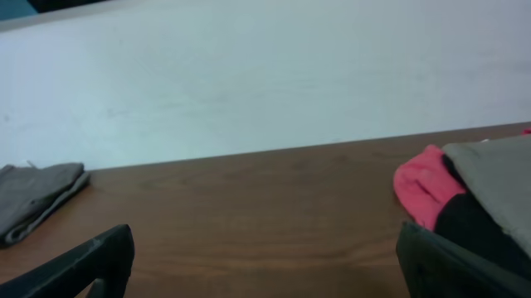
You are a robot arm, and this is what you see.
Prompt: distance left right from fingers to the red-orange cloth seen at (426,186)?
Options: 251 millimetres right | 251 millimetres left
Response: 251 millimetres right

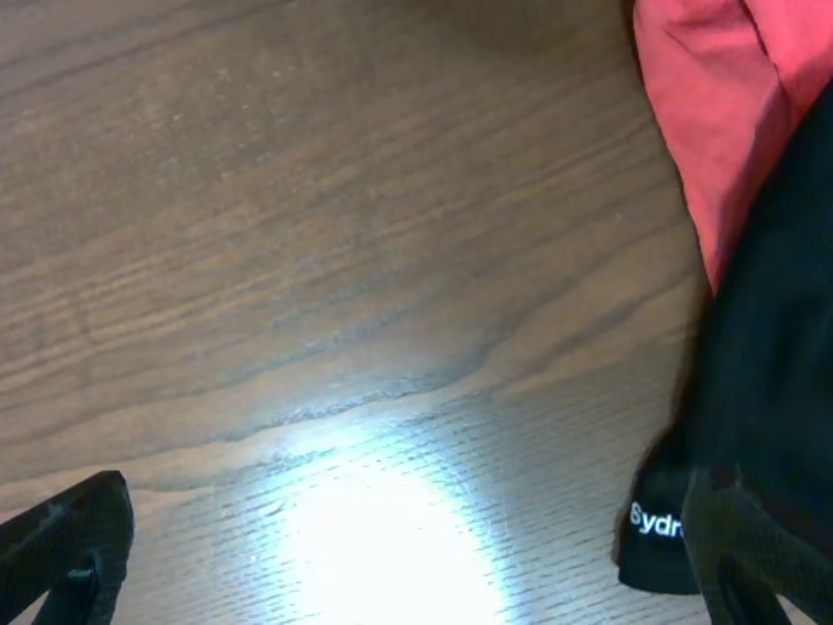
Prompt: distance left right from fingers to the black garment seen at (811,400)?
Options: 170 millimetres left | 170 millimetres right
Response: 170 millimetres right

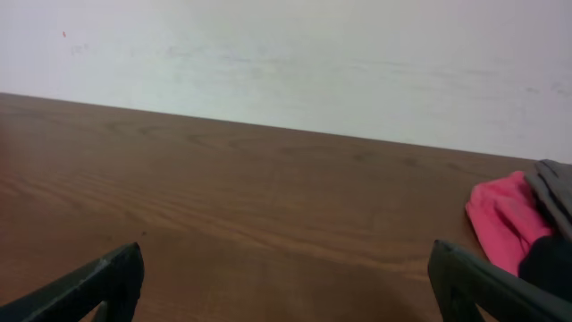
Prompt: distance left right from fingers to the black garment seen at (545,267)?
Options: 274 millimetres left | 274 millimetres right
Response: 274 millimetres right

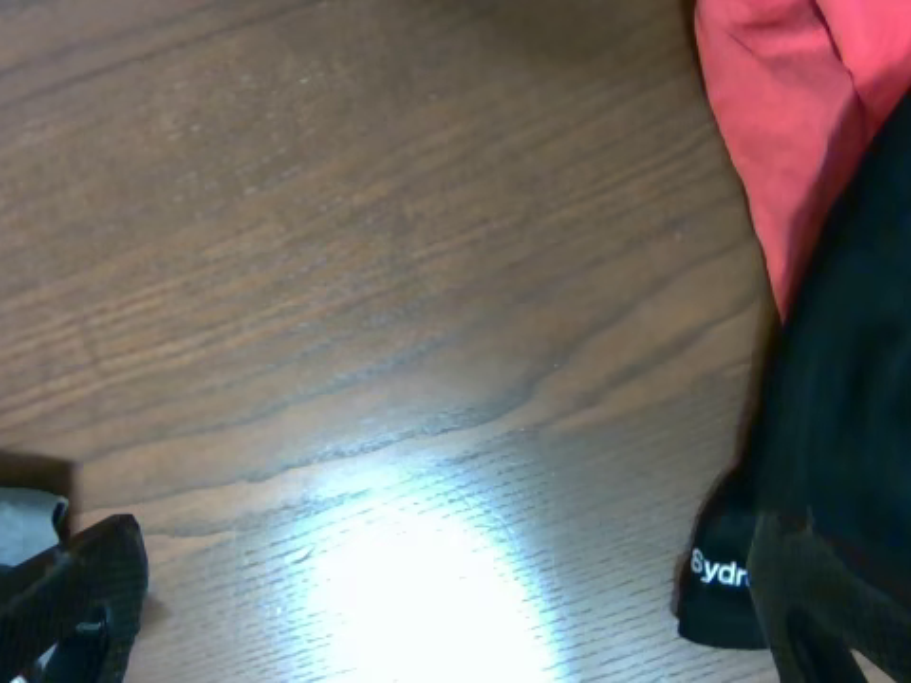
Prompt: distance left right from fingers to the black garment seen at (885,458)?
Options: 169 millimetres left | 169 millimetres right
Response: 169 millimetres right

